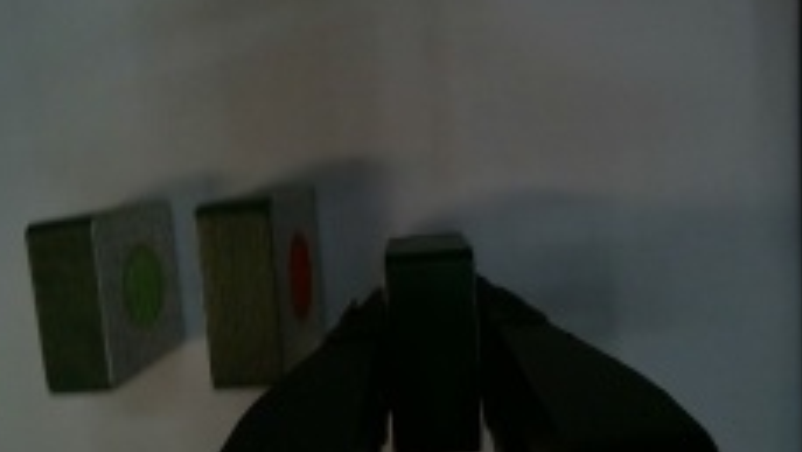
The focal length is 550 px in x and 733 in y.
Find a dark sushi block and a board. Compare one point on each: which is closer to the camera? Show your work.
Dark sushi block: pixel (429, 331), depth ≈ 10.4 cm
Board: pixel (583, 50), depth ≈ 15.7 cm
Depths: 10.4 < 15.7
Answer: dark sushi block
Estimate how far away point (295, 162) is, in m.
0.172
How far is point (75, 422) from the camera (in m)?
0.192
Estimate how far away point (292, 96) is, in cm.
17.0
